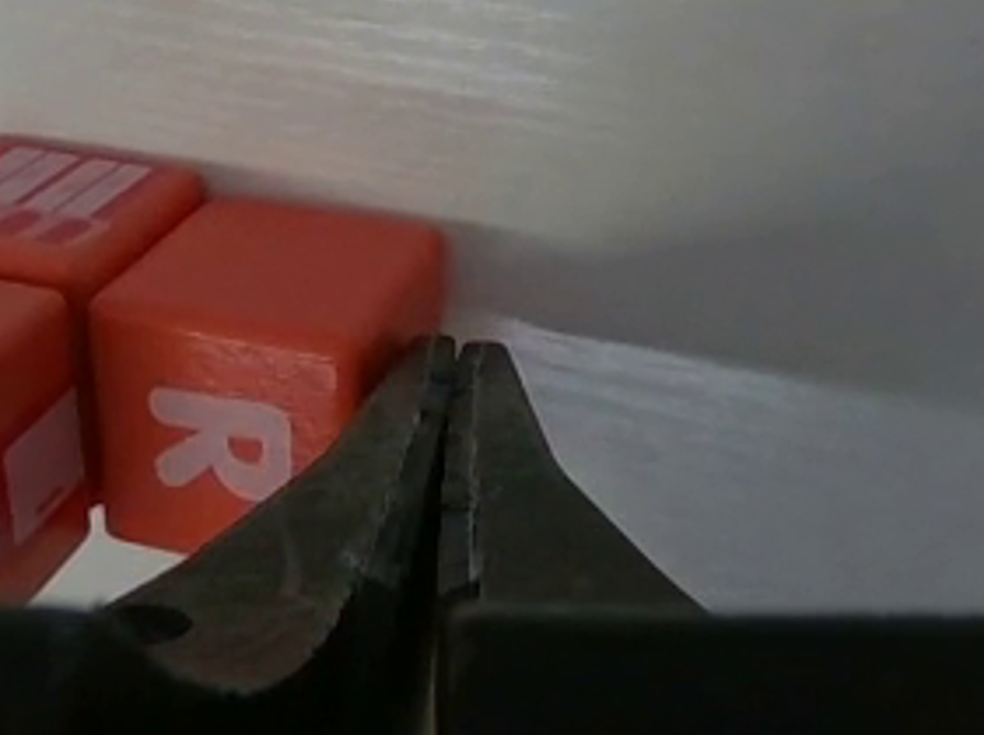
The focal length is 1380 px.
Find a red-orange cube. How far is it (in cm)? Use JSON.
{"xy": [250, 330], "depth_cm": 13.3}
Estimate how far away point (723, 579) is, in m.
0.16
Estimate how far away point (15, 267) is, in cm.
13.8
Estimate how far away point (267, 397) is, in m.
0.13
